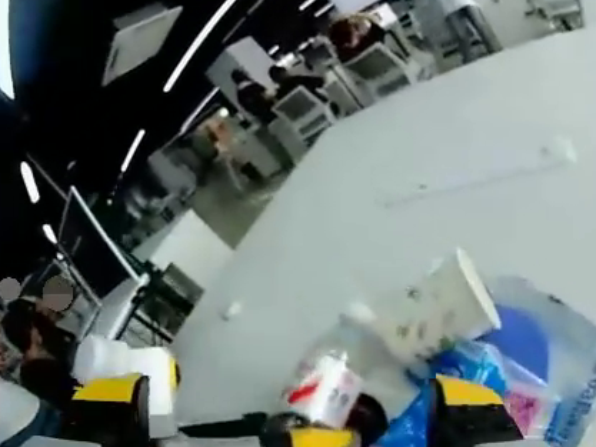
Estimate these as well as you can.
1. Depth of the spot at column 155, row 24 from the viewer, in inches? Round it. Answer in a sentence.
The camera is separated from the spot at column 155, row 24 by 95 inches.
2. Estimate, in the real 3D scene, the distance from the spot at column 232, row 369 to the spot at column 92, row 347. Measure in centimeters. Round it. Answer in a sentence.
The direct distance between the spot at column 232, row 369 and the spot at column 92, row 347 works out to 29 centimeters.
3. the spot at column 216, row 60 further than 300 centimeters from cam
Yes.
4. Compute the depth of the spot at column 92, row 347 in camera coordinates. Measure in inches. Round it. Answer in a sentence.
The spot at column 92, row 347 appears at a camera distance of 6 inches.
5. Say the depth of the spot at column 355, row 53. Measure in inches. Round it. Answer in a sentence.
Seen from the camera, the spot at column 355, row 53 lies at a depth of 86 inches.
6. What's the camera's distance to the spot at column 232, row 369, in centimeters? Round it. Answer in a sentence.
The spot at column 232, row 369 lies at roughly 40 centimeters from the camera.
